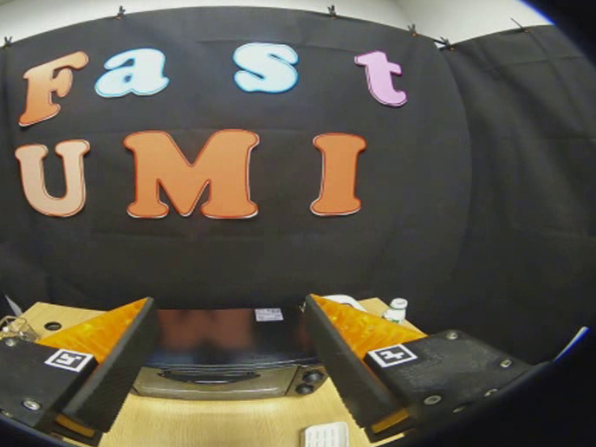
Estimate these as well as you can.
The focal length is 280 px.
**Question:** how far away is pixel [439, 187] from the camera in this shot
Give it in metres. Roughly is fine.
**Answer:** Around 1.01 metres

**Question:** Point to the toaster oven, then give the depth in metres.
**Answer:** [227, 362], 0.43 metres

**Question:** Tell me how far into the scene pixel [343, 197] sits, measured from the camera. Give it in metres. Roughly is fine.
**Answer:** Around 0.92 metres

